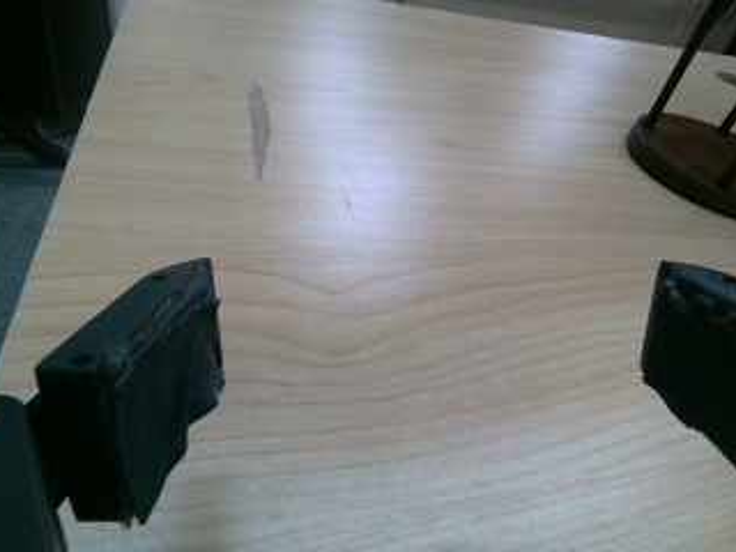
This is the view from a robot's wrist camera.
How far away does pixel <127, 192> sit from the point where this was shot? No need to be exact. about 189 mm
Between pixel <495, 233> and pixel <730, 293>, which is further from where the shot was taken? pixel <495, 233>
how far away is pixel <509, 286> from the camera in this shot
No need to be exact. about 189 mm
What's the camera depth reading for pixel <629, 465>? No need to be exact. about 141 mm
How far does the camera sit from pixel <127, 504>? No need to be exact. about 68 mm
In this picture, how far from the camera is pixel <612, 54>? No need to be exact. about 468 mm
